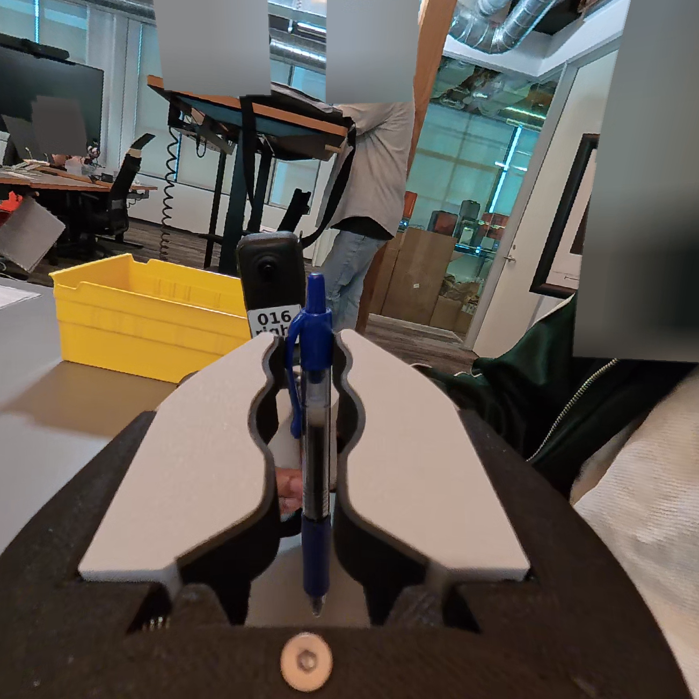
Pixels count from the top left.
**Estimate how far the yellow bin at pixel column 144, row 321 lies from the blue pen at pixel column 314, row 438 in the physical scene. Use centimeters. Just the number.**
39.1

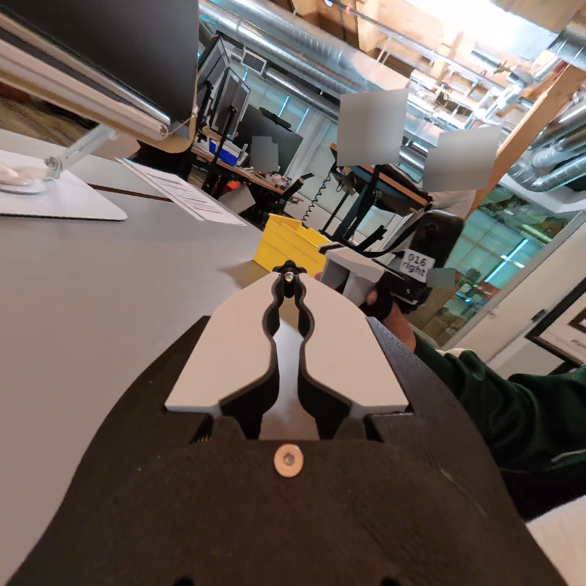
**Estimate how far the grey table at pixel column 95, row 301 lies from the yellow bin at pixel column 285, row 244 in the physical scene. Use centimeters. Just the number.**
32.6

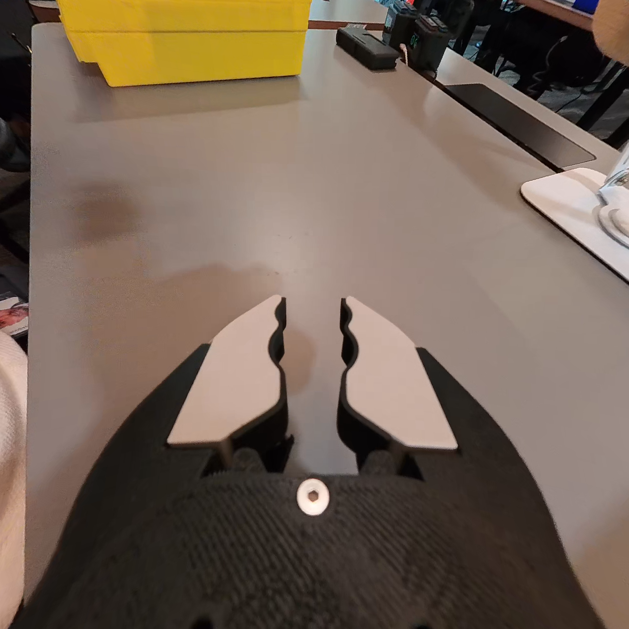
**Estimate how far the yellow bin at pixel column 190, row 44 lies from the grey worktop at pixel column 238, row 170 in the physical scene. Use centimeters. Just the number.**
19.8

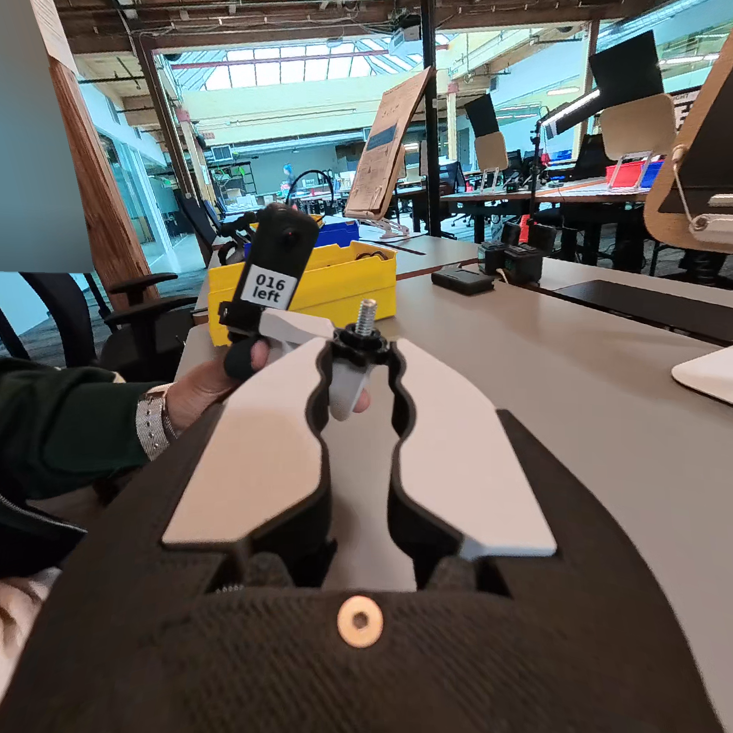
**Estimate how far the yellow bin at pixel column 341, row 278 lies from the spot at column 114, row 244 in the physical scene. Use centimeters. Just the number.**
154.5

